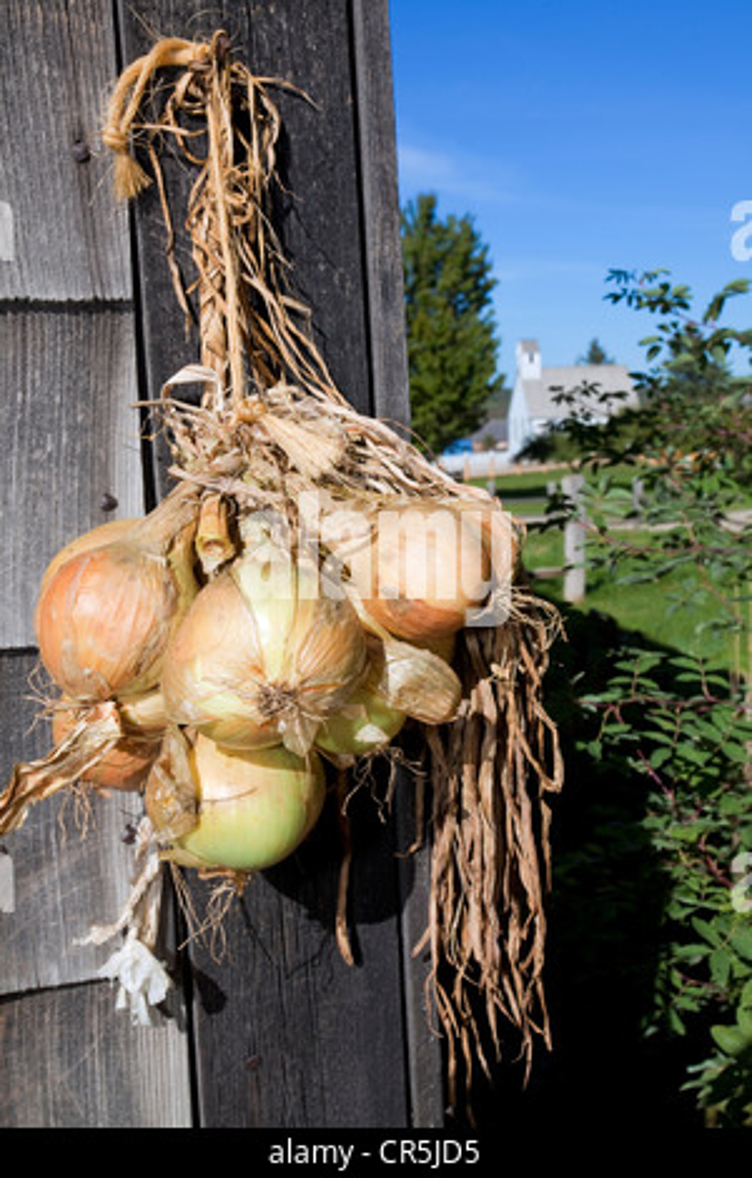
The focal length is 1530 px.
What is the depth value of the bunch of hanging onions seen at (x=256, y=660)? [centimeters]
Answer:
75.2 centimeters.
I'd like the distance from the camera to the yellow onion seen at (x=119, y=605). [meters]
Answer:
0.759 meters.
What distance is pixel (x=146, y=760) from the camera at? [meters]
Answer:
0.786 meters.
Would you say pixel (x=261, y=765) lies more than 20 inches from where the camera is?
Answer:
Yep.
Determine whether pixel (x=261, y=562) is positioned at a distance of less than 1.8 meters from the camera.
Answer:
Yep.
